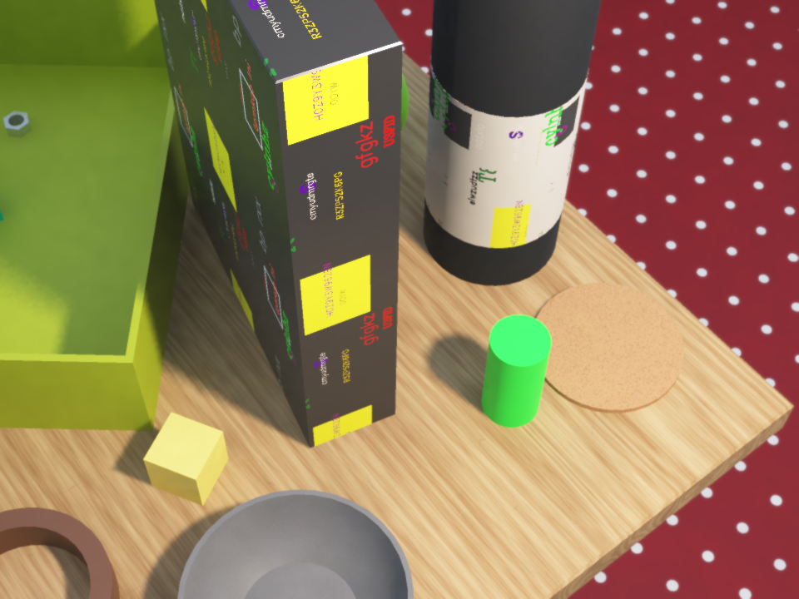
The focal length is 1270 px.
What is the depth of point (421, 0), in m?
1.925
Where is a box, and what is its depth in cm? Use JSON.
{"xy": [300, 186], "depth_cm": 55.1}
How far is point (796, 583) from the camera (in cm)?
139.3
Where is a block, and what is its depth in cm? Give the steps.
Pixel: (186, 458)
Endpoints: (171, 493), (200, 423)
Size in pixels = √((200 - 171)² + (493 - 423)²) = 76 px
Actual size ≈ 4.4 cm
Distance from the camera = focal length · actual size / size in pixels = 1270 · 4.4 / 76 = 73.5 cm
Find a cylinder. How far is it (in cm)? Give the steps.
Pixel: (515, 370)
Endpoints: (486, 367), (544, 375)
Size in pixels = √((544 - 486)² + (375 - 367)²) = 59 px
Actual size ≈ 3.3 cm
Distance from the camera = focal length · actual size / size in pixels = 1270 · 3.3 / 59 = 71.0 cm
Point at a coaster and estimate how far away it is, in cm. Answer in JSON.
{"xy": [611, 348], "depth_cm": 77.7}
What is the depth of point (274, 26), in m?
0.513
